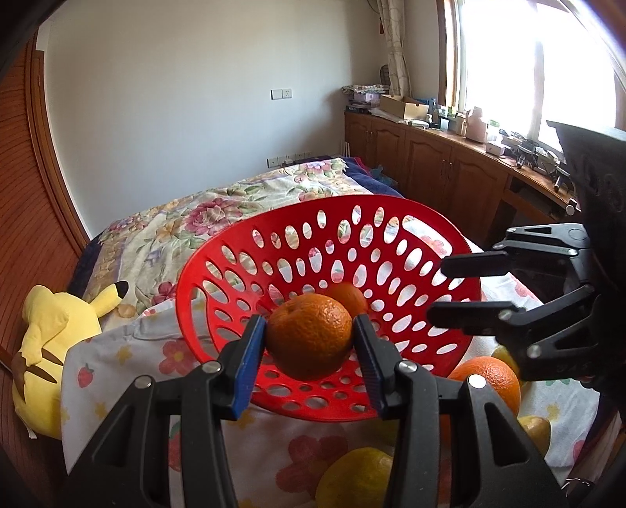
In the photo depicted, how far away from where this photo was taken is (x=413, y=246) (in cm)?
24.0

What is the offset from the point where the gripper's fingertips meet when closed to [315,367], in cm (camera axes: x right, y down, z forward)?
(0.3, 1.4, -3.1)

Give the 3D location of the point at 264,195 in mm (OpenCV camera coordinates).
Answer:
(-215, -298, 1081)

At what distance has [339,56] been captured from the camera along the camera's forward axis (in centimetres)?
151.7

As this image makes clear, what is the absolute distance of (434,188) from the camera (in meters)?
1.36

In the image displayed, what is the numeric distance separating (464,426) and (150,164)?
2086 mm

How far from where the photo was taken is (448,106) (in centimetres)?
132.1

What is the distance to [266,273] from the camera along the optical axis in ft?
0.85

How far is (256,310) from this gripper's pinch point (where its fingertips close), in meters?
0.12

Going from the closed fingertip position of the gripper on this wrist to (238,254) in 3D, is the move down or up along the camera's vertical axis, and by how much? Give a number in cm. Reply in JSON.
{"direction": "up", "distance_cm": 3.9}

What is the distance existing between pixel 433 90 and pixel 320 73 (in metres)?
0.94

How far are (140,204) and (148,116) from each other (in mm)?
743

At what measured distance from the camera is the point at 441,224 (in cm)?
21.1

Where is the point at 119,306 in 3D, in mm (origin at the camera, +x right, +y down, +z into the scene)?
(-596, 150, 566)

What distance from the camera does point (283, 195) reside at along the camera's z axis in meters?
1.08

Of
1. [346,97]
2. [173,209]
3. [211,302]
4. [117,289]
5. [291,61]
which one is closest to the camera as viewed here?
[211,302]

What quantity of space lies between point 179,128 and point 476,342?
2005mm

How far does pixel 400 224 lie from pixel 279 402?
0.21m

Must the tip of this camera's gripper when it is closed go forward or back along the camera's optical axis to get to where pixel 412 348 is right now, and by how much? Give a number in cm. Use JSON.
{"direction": "forward", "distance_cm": 5.2}

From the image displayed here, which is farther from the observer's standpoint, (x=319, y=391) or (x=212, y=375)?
(x=319, y=391)

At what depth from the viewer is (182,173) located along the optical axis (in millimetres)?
1653

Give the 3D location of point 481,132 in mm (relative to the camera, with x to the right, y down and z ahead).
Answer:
(1067, -793, 1061)

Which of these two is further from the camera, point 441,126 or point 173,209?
point 441,126

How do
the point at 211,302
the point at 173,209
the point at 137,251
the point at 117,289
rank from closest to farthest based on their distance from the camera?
the point at 211,302 → the point at 117,289 → the point at 137,251 → the point at 173,209

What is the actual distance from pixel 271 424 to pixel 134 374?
0.17 m

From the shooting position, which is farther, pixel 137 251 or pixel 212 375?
pixel 137 251

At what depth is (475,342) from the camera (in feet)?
0.70
